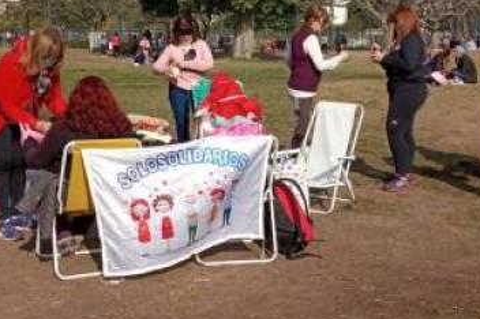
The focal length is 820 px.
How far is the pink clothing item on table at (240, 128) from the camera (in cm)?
596.5
